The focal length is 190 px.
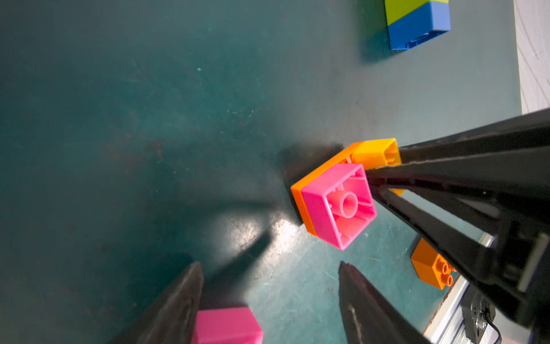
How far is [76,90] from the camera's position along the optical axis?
7.0cm

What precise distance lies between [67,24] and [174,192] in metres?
0.068

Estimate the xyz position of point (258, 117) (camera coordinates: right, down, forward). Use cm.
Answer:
(-0.8, -2.5, 10.5)

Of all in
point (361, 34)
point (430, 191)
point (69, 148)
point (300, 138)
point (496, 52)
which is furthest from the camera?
point (496, 52)

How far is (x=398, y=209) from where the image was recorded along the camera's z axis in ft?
0.362

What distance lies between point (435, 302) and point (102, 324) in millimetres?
297

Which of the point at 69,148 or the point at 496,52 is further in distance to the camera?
the point at 496,52

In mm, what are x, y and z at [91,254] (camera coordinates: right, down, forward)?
(-69, 31, 73)

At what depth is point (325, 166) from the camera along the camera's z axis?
120 millimetres

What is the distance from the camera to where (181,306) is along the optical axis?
2.93 inches

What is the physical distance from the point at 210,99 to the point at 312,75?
67 mm

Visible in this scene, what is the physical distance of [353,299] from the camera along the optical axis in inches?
3.13

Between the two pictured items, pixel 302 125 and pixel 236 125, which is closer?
pixel 236 125

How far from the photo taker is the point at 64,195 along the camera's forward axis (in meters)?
0.069

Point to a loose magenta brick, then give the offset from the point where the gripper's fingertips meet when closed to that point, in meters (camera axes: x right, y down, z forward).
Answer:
(228, 326), offset (-0.020, 0.018, -0.007)

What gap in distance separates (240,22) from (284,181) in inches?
3.26

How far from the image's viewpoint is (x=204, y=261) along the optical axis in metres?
0.093

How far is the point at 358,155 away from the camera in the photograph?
12.0 cm
